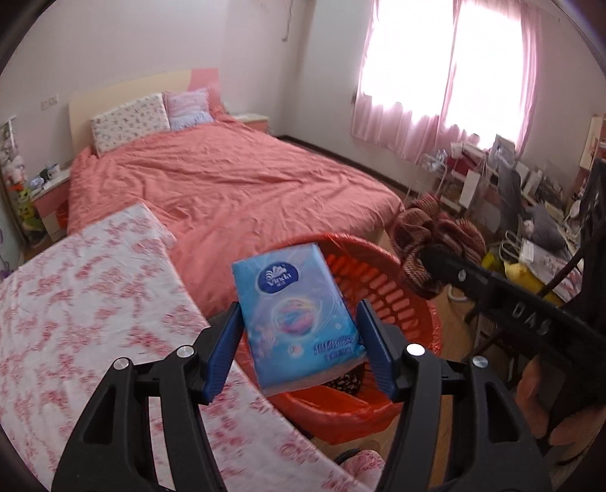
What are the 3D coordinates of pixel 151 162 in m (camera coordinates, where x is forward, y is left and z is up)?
(1.113, 0.886, 0.500)

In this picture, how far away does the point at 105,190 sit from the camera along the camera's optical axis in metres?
0.851

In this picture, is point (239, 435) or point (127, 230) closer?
point (239, 435)

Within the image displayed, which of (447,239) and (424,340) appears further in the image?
(424,340)

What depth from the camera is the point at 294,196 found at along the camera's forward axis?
3.029ft

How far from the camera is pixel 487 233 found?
1.414 meters

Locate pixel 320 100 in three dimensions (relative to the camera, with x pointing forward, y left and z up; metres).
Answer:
(2.436, -0.228, 1.793)

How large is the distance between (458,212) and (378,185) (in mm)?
988

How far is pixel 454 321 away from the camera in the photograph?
3.615 feet

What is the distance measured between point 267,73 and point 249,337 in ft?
9.946

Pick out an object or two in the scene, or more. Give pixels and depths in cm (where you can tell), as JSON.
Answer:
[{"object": "bed", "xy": [227, 181], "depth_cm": 100.6}, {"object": "orange basket", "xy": [394, 298], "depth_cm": 36.3}, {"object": "blue tissue pack", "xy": [293, 314], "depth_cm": 10.5}, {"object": "floral-covered counter", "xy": [87, 302]}, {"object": "bunched red-brown knitted cloth", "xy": [428, 235], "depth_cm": 16.9}]

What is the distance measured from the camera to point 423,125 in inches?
69.29

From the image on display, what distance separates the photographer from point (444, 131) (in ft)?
5.428

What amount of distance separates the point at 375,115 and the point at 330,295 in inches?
98.76

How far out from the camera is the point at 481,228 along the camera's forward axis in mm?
1438

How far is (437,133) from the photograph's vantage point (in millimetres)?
1683

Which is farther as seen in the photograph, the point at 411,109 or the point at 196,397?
the point at 411,109

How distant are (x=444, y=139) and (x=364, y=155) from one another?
0.972 m
